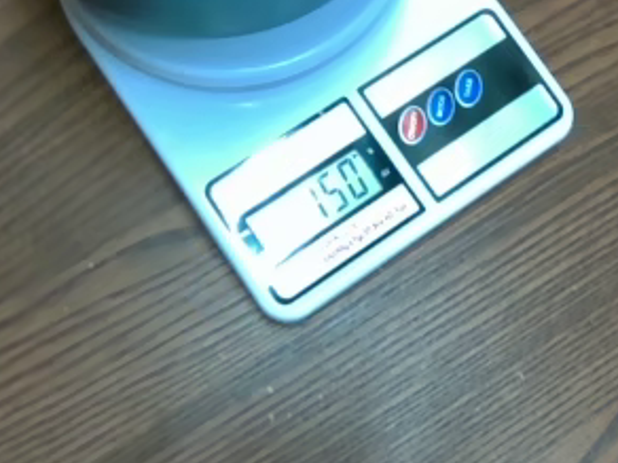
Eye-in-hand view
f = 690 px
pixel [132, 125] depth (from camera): 294 mm
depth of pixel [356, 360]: 269 mm
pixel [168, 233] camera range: 282 mm
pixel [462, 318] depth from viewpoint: 273 mm
